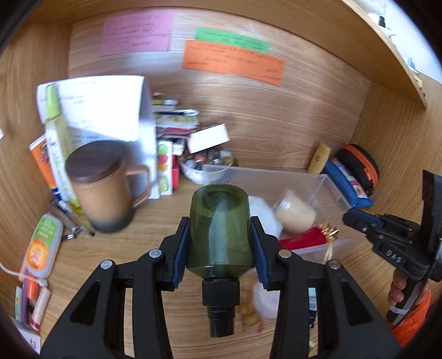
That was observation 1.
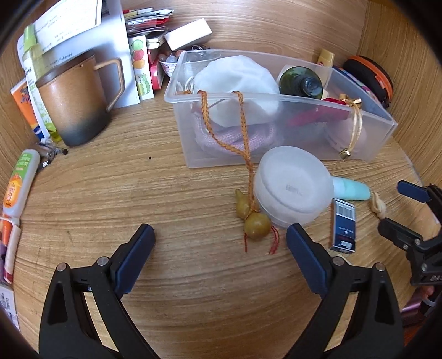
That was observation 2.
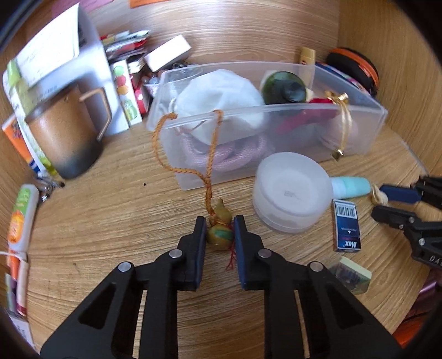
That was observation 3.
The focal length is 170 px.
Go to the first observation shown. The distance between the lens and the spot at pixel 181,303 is 16.3 cm.
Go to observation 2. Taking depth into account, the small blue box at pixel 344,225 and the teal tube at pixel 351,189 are 4.0 cm apart.
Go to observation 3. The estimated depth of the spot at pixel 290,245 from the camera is 11.6 cm.
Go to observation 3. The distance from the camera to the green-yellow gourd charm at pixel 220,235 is 10.5 cm.
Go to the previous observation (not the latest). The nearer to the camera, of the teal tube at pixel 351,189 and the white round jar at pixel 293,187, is the white round jar.
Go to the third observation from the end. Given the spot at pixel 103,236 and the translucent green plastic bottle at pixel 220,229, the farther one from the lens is the spot at pixel 103,236.
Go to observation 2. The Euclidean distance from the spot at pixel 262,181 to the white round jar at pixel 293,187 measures 2.3 cm.
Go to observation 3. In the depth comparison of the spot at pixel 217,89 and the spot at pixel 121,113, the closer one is the spot at pixel 217,89.
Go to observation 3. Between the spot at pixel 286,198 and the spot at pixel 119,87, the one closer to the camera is the spot at pixel 286,198.
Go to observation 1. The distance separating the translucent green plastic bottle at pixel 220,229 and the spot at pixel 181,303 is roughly 15.2 cm.
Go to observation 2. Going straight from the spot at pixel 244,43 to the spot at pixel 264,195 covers 33.9 cm.
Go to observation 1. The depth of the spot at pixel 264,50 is 26.3 cm.
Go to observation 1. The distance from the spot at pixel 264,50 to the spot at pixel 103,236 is 44.4 cm.
